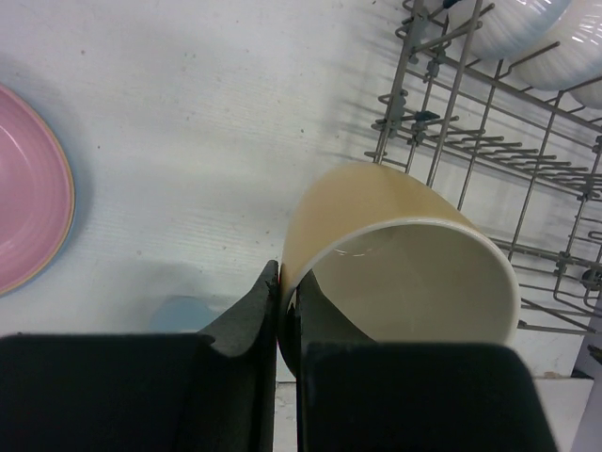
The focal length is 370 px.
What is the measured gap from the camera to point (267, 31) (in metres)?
0.370

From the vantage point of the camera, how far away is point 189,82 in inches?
14.03

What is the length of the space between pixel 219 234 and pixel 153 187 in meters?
0.082

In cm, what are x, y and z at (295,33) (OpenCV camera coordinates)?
(-1.2, -20.3, 37.9)

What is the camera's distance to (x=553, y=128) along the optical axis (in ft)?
1.700

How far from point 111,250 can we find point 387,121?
0.299 m

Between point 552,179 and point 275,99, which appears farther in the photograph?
point 552,179

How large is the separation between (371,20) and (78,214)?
0.366 meters

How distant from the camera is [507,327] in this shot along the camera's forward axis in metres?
0.126

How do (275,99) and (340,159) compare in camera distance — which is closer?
(275,99)

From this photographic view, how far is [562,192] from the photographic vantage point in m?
0.554

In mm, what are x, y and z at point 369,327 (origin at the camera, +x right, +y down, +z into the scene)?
(29, 46, 170)

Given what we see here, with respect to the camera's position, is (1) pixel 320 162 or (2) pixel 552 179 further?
(2) pixel 552 179

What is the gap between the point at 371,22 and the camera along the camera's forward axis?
0.403 meters

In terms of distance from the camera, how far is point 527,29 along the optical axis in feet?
1.042

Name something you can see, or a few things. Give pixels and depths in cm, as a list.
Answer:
- mug [395, 255]: 18.1 cm

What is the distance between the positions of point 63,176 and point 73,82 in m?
0.086

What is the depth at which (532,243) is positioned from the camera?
1.833 ft
